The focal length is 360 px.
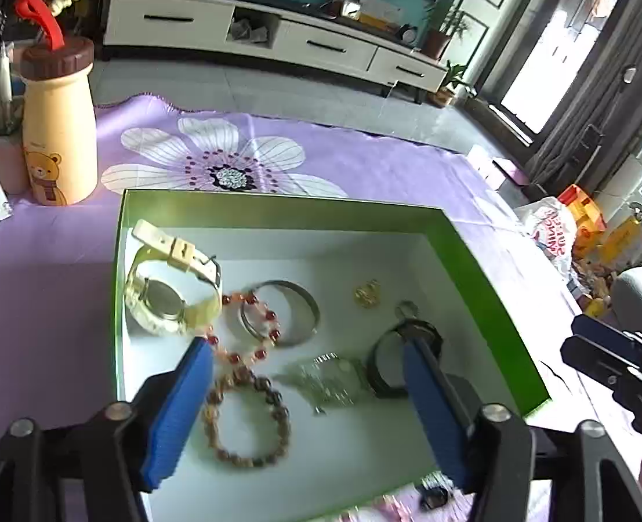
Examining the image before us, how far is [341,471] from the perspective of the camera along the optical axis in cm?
20.7

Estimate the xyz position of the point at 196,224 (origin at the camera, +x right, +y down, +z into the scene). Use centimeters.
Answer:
(-8.9, -2.6, 24.3)

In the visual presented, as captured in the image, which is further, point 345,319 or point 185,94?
point 185,94

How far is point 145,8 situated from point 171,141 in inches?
55.01

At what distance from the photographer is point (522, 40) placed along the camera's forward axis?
2.21m

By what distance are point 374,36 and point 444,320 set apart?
187.8 centimetres

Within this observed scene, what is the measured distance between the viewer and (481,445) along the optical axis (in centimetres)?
6.9

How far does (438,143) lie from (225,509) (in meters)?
2.08

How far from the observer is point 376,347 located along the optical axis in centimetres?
26.5

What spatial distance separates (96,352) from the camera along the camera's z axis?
19.6 centimetres

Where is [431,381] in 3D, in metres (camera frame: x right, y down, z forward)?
(0.031, 0.033, 0.091)

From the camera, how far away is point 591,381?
0.36 m

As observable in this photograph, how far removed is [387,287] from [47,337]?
11.34 inches

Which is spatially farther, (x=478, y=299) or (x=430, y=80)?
(x=430, y=80)

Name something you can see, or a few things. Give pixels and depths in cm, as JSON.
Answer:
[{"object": "green box", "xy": [492, 300], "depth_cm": 27.3}]

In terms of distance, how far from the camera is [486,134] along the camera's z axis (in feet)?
8.18

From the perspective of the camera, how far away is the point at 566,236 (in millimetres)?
1063

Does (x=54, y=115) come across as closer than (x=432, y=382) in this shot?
No
